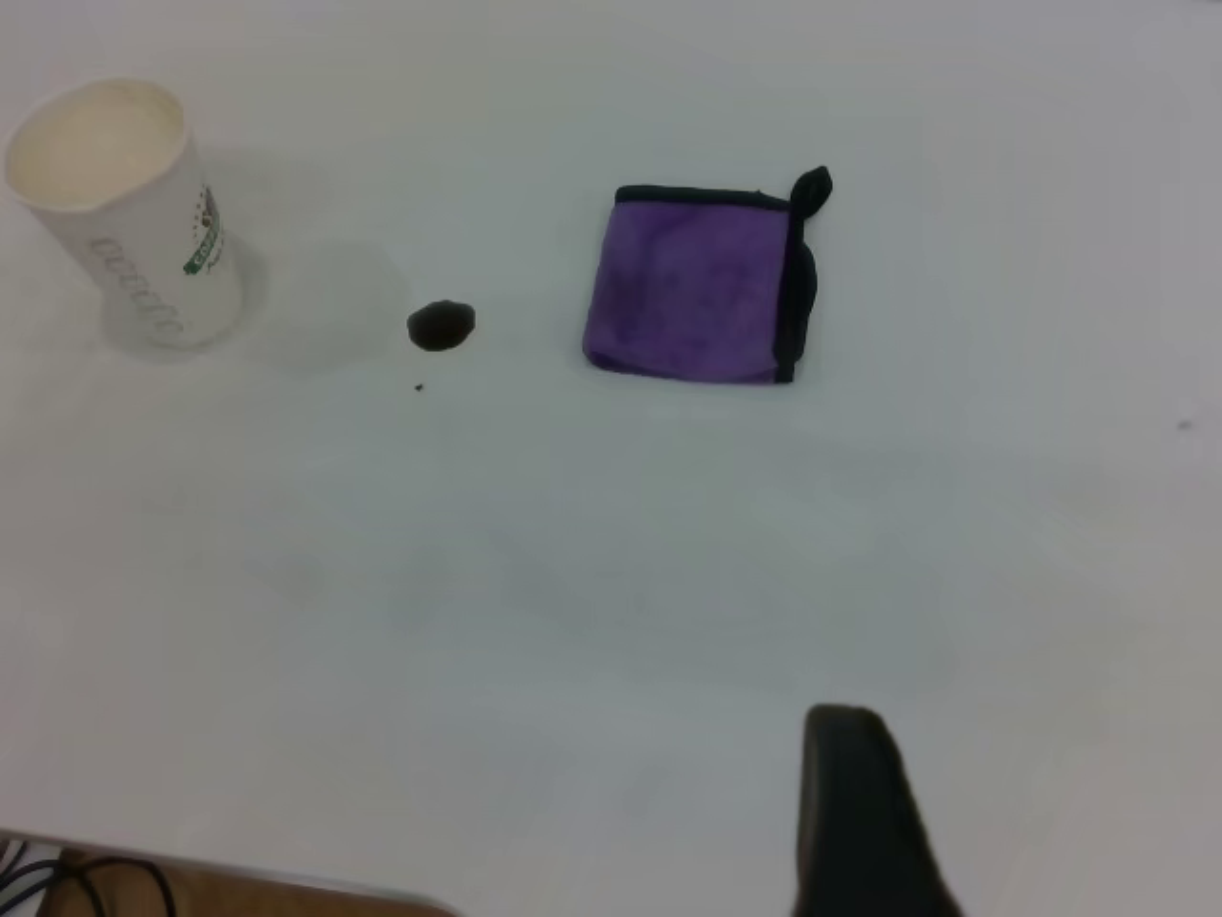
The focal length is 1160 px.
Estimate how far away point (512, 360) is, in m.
0.594
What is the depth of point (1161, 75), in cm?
66.4
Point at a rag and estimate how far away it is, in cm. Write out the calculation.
Location: (692, 287)
Opposite edges: (601, 251), (816, 284)
Apparent size = √((816 - 601)² + (284 - 251)²) = 218 px
Real size ≈ 11.3 cm
Depth = focal length × real size / apparent size = 1160 × 11.3 / 218 = 60.1 cm
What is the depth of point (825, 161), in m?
0.650
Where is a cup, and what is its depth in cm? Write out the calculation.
Location: (134, 218)
Opposite edges: (74, 88), (165, 346)
Apparent size = √((165 - 74)² + (346 - 88)²) = 274 px
Real size ≈ 13.1 cm
Depth = focal length × real size / apparent size = 1160 × 13.1 / 274 = 55.5 cm
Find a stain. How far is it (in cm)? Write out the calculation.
Location: (442, 325)
Opposite edges: (407, 326), (474, 326)
Apparent size = 474 - 407 = 67 px
Real size ≈ 3.5 cm
Depth = focal length × real size / apparent size = 1160 × 3.5 / 67 = 60.6 cm
